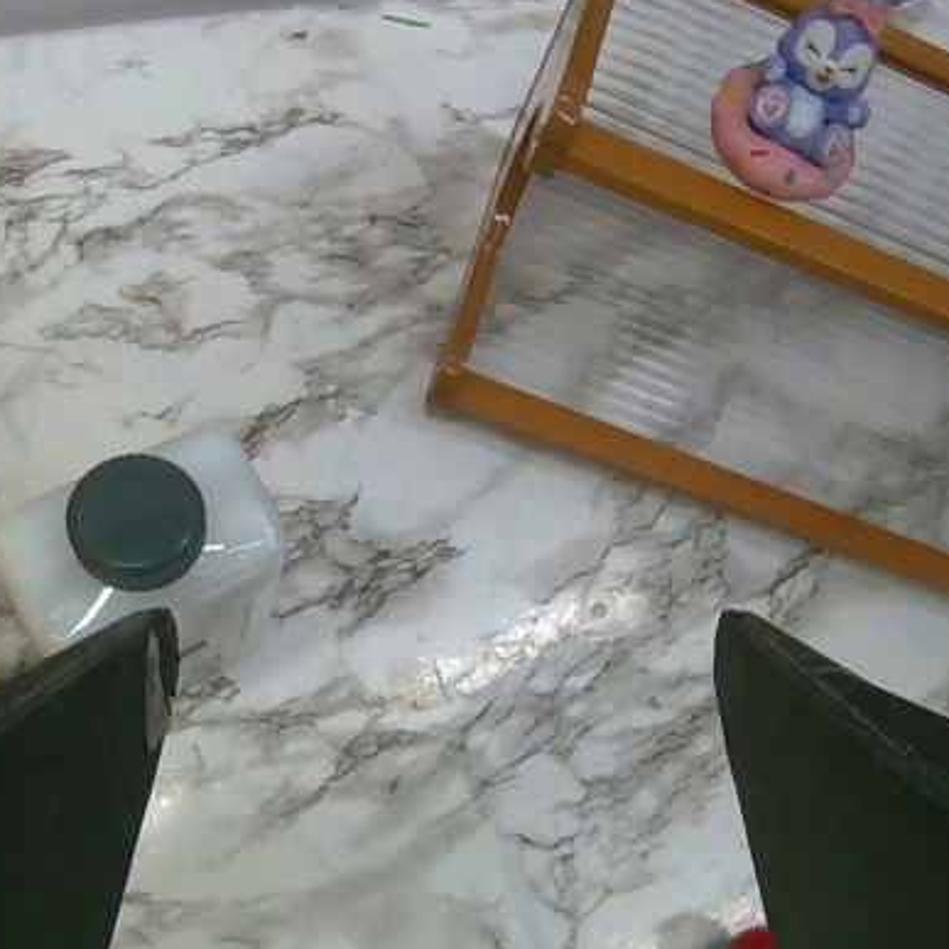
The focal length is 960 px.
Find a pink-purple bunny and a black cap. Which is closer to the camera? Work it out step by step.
Pink-purple bunny: at (810, 106), depth ≈ 36.2 cm
Black cap: at (136, 513), depth ≈ 25.3 cm
Compare the depths: 25.3 < 36.2
Closer: black cap
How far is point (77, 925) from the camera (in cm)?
11.4
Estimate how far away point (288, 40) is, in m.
0.535
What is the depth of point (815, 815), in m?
0.104
